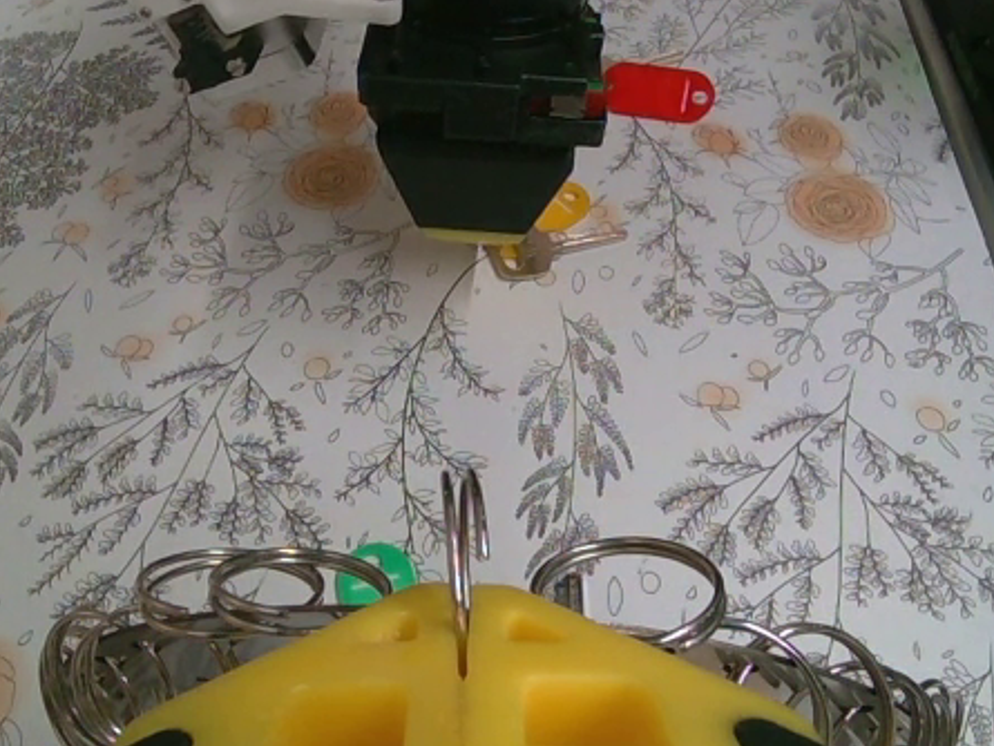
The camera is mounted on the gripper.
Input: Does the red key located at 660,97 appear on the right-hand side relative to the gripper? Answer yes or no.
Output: yes
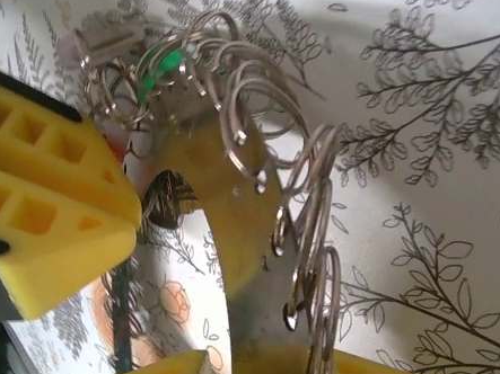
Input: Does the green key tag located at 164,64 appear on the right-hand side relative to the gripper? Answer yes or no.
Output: no
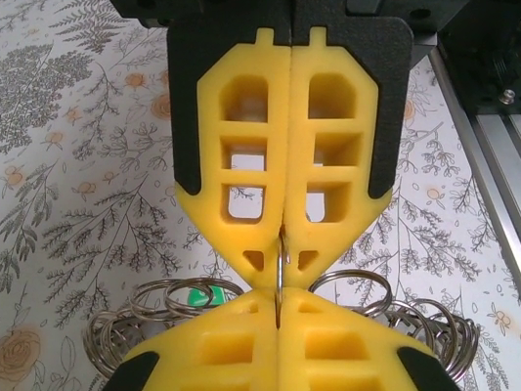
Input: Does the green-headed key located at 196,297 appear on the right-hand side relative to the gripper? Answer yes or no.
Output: no
